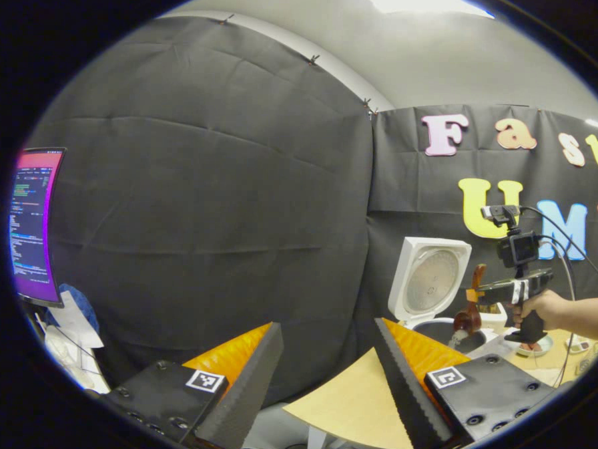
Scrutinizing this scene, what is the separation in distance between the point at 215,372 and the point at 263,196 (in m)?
0.694

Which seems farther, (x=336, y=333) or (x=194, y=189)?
(x=336, y=333)

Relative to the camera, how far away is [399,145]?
1.175 metres

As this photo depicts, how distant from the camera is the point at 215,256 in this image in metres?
0.616

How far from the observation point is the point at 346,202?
109.7cm

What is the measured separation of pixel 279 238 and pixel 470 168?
1.055 meters

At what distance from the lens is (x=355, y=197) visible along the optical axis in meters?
1.156

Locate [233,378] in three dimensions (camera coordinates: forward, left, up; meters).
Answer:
(0.072, 0.033, -0.080)

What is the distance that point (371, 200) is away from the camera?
1.243 metres

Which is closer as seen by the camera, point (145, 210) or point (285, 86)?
point (145, 210)

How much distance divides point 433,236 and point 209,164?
1055 mm

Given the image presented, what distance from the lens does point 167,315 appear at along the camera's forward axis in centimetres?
49.1

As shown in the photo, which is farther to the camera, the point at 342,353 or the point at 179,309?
the point at 342,353

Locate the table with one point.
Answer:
(348, 408)

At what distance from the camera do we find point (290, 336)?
2.735ft

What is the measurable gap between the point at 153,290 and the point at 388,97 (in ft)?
11.816

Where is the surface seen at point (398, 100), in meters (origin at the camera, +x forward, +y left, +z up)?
(2.499, -1.451, 2.192)

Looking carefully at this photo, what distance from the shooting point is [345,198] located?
1086 mm
